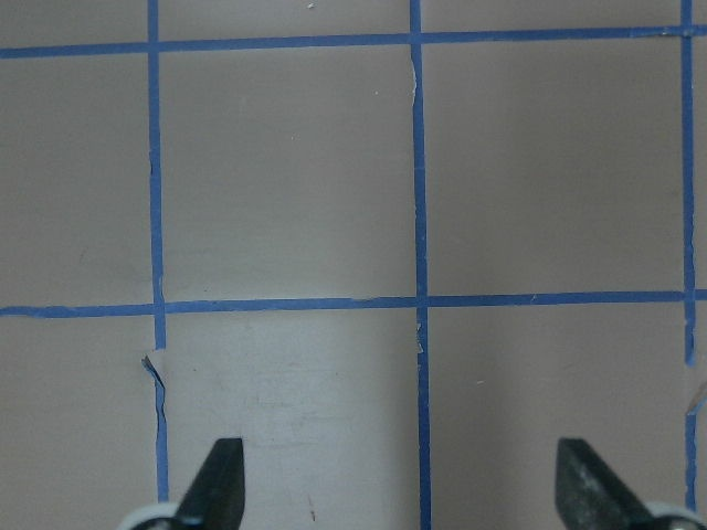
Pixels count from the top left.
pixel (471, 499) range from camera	46.9 centimetres.
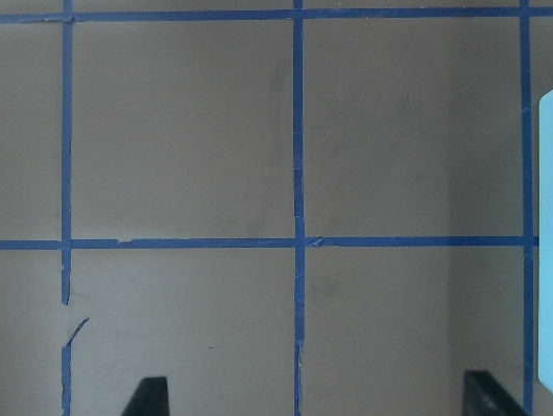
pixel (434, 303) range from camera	50.6 centimetres.
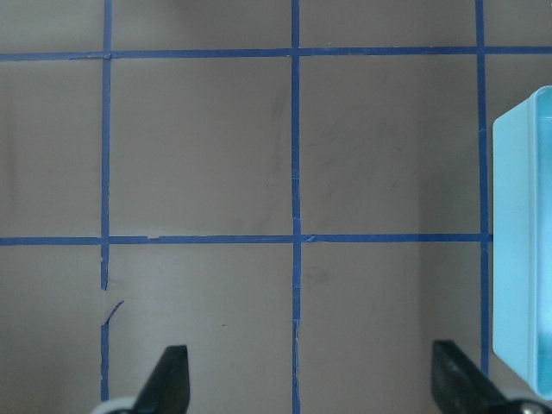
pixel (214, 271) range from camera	51.3 centimetres.
